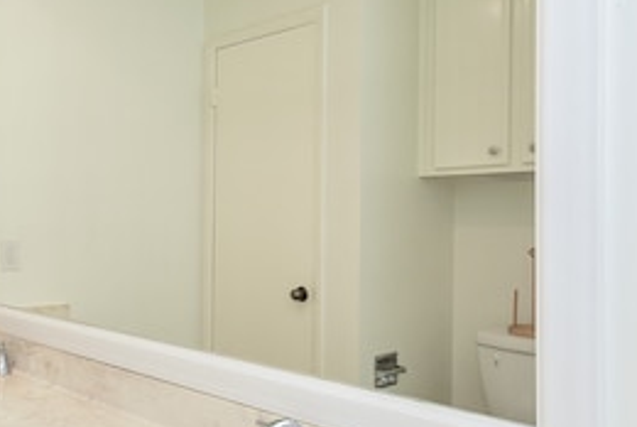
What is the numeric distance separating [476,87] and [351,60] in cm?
32

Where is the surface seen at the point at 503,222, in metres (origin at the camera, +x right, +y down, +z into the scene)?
(0.27, 0.01, 1.16)

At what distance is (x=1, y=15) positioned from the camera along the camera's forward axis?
6.89ft

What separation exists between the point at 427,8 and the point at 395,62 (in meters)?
0.11

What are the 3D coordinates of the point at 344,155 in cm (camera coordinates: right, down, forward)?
(4, -12, 147)

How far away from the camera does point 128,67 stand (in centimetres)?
197

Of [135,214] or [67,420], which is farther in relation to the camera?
[135,214]

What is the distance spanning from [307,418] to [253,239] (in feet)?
1.84

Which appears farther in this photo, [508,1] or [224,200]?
[224,200]

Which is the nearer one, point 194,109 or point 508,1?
point 508,1

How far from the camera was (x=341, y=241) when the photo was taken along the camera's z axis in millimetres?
1484

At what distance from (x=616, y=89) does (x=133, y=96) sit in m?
1.37

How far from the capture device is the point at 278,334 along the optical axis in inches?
56.8

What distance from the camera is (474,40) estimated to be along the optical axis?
1211 millimetres

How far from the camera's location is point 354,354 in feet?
4.28

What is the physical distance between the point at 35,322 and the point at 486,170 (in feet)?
4.14

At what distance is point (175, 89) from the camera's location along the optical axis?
6.08 ft

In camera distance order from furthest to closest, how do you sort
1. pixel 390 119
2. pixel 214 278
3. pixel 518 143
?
pixel 214 278 → pixel 390 119 → pixel 518 143

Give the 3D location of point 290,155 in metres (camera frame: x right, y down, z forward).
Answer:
(-0.07, -0.13, 1.60)

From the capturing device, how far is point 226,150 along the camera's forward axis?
175 centimetres

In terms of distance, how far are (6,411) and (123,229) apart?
2.06 ft

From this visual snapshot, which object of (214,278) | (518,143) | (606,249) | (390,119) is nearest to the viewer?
(606,249)

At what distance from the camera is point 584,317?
0.94 meters
